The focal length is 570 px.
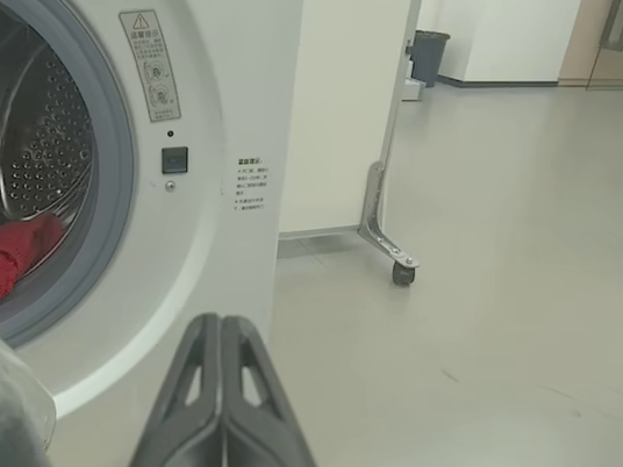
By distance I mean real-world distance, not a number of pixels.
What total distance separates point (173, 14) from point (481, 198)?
1.50 m

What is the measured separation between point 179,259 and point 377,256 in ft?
2.96

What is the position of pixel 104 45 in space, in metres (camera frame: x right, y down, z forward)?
(-0.136, -0.123, 0.358)

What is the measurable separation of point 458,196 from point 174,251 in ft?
4.62

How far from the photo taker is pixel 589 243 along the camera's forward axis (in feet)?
5.14

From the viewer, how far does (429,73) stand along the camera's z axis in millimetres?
3357

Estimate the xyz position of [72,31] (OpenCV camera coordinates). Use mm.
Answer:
(-150, -127, 339)

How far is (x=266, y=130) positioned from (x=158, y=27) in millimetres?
109

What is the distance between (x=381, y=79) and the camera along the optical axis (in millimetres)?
1160

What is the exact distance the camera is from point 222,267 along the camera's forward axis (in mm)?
462

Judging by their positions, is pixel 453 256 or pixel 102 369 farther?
pixel 453 256

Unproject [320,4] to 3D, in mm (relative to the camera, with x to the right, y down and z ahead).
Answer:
(13, -403, 1021)

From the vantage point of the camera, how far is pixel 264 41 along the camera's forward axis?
0.40 metres

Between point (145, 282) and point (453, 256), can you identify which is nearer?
point (145, 282)

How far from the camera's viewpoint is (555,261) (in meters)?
1.43

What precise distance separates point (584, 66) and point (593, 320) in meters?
2.87

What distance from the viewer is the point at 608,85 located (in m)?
3.77

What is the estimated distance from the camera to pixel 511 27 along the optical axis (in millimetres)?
3292

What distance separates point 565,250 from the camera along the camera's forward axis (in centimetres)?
150.2

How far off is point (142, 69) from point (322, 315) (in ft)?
2.47

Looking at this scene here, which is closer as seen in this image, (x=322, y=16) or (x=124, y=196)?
(x=124, y=196)
